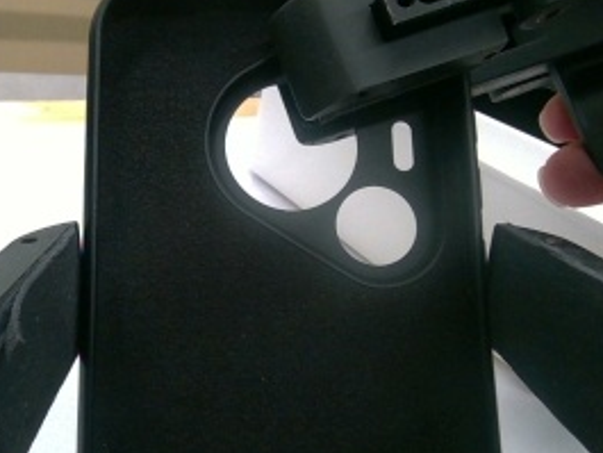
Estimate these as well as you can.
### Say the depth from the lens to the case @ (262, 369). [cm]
Around 8 centimetres.

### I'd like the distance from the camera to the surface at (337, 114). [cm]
About 10 centimetres from the camera.

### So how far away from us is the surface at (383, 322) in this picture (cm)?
9 centimetres.

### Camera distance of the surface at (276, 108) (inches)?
About 14 inches from the camera.

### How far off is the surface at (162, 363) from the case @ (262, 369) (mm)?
My estimate is 18 millimetres.

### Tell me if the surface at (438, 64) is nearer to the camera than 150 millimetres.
Yes

